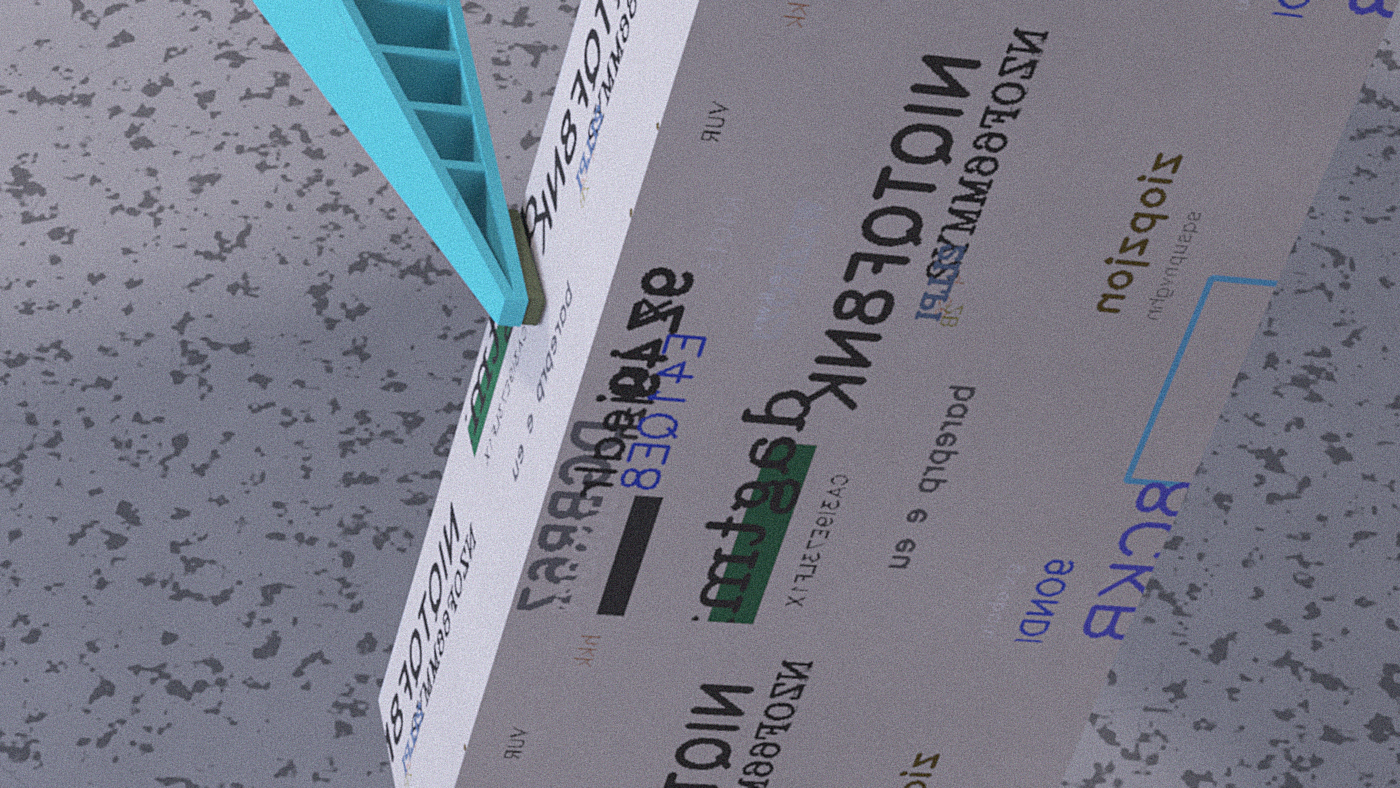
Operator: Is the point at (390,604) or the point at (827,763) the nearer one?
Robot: the point at (827,763)
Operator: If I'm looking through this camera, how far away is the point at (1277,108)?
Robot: 0.50 meters
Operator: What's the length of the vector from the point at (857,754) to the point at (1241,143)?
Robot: 0.11 meters
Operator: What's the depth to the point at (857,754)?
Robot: 0.55 meters
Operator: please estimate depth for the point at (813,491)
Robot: 0.52 meters
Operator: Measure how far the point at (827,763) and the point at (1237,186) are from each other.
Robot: 0.10 meters
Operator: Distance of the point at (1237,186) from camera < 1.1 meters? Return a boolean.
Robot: true
